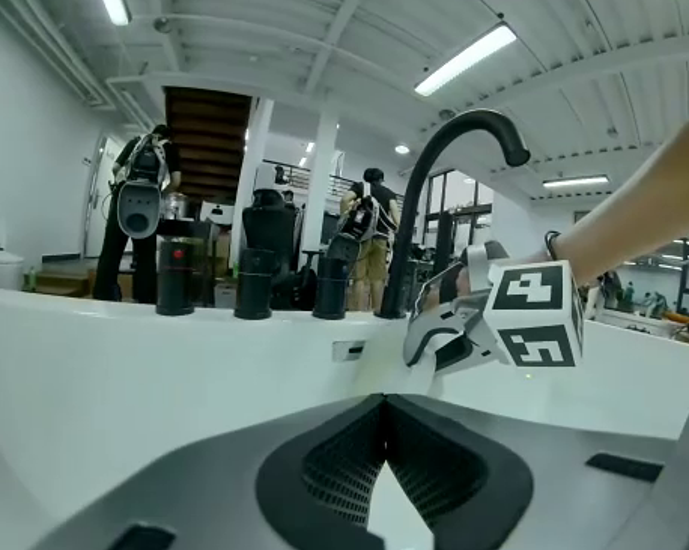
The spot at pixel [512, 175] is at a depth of 3452mm.
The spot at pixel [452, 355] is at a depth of 244mm.
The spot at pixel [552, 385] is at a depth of 469mm.
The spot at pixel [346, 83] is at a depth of 2421mm.
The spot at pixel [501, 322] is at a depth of 145mm.
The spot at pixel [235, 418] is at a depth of 248mm.
